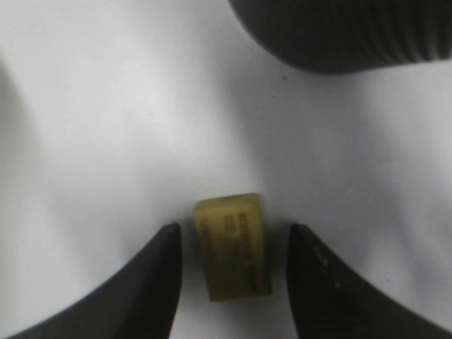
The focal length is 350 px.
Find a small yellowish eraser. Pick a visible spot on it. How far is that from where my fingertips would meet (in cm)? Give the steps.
Where the fingertips would meet: pixel (234, 259), depth ≈ 12.0 cm
Small yellowish eraser: pixel (229, 229), depth ≈ 11.1 cm
Forward = object depth − fingertip depth = 11.1 − 12.0 = -0.9 cm
Right of the fingertips ≈ -0.2 cm
Down from the fingertips ≈ -1.2 cm
Straight-line distance = √(forward² + right² + down²) = √((-0.9)² + (-0.2)² + (-1.2)²) = 1.5 cm
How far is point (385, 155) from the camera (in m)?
0.115
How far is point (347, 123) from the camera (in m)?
0.114
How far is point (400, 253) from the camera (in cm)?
12.1
